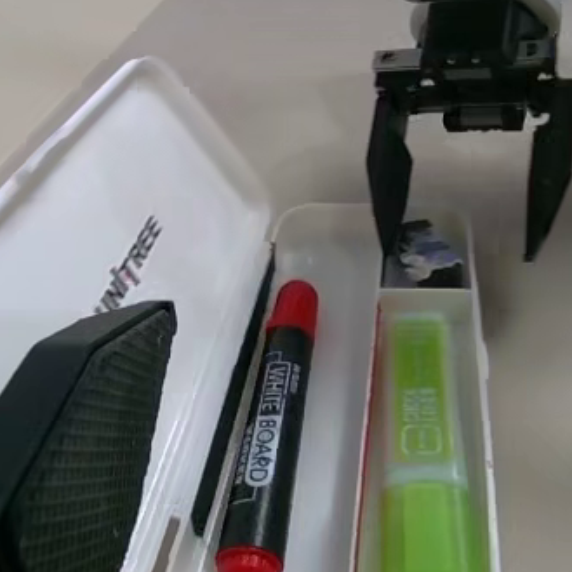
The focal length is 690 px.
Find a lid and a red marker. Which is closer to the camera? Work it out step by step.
Lid: at (138, 204), depth ≈ 21.3 cm
Red marker: at (258, 517), depth ≈ 18.5 cm
Comparison: 18.5 < 21.3
Answer: red marker
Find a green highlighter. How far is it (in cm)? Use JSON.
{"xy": [432, 564], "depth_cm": 17.4}
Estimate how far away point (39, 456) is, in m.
0.062
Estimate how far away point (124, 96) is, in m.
0.221
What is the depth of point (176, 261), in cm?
22.1
